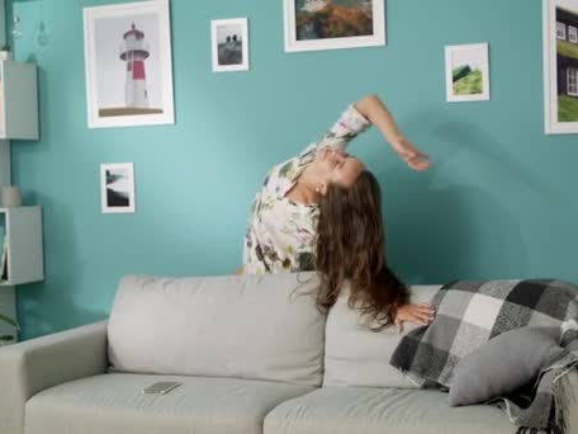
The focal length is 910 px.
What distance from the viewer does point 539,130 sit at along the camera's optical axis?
3732 mm

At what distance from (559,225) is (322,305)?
3.51 feet

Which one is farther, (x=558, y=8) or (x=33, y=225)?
(x=33, y=225)

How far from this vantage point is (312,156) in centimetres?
362

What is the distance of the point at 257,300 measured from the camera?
354cm

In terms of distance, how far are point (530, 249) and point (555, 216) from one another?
0.57ft

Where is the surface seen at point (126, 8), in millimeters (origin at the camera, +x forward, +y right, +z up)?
(4393, -781, 1001)

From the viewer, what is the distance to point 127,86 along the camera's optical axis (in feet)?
14.5

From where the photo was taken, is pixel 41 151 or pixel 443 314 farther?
pixel 41 151

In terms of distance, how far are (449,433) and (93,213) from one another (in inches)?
96.6

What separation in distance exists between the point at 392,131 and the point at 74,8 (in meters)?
1.91

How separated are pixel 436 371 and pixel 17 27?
281 cm

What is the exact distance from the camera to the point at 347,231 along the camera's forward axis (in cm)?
341

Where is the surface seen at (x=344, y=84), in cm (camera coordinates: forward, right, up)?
(402, 24, 59)

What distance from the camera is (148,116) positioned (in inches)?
173

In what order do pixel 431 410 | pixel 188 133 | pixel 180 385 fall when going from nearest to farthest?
pixel 431 410 < pixel 180 385 < pixel 188 133

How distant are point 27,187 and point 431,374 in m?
2.49

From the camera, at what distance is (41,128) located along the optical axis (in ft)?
15.2

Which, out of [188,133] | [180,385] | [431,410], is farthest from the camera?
[188,133]

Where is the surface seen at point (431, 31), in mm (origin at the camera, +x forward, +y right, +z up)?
(3874, 609, 794)

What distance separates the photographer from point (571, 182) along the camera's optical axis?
370 centimetres

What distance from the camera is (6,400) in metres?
3.42

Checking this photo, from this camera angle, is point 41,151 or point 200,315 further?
point 41,151
